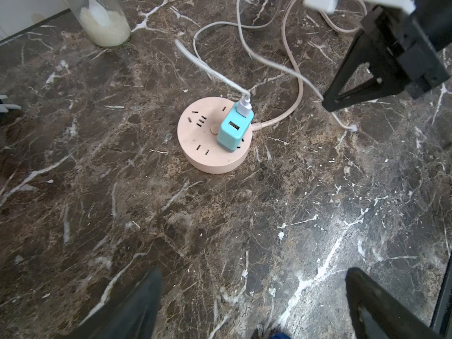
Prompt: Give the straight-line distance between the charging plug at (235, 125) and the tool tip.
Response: About 15.3 cm

